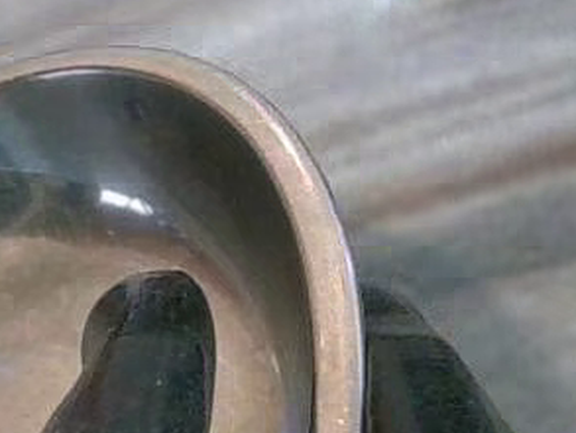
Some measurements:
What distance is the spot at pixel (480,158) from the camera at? Roughly 14.7 centimeters.
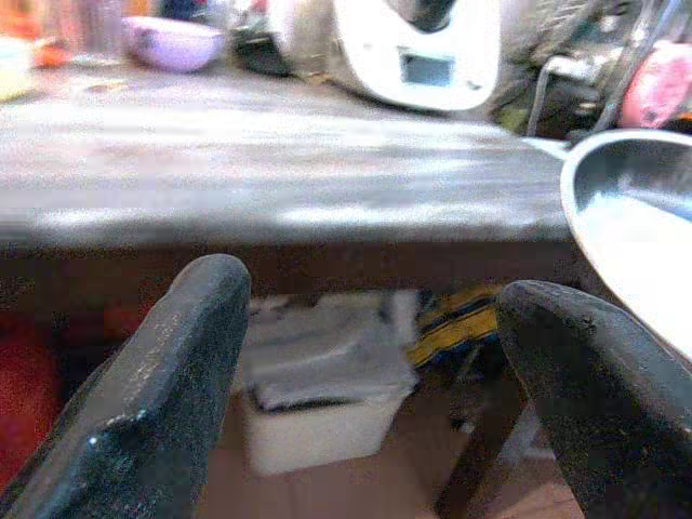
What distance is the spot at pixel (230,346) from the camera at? Roughly 8.7 centimeters.
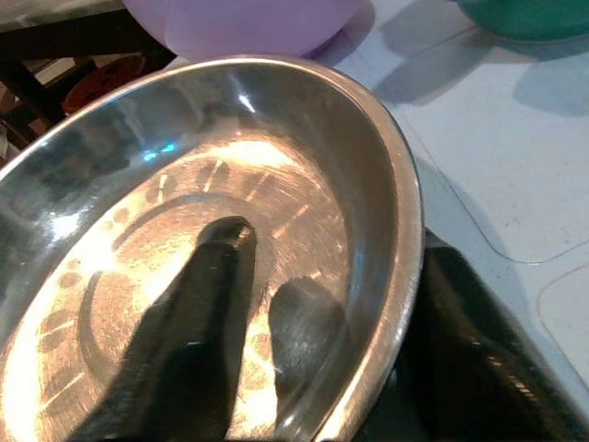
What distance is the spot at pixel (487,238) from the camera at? Roughly 10.4 centimeters.
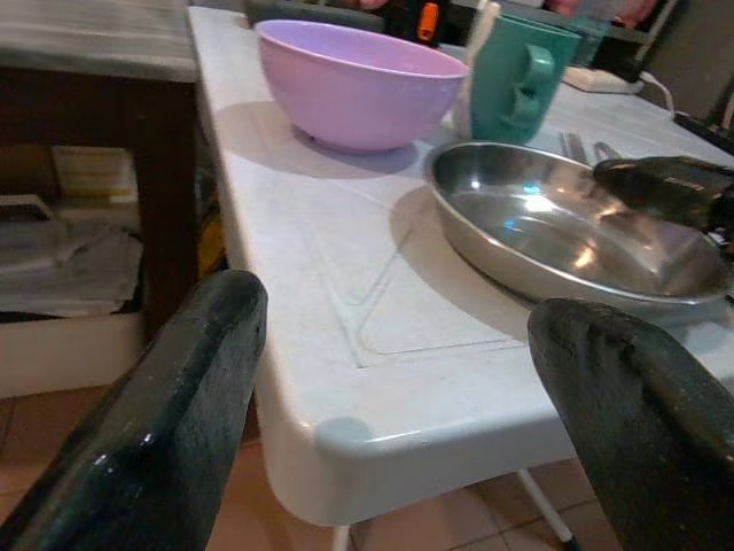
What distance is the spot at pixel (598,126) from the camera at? Roughly 53.0 centimeters.
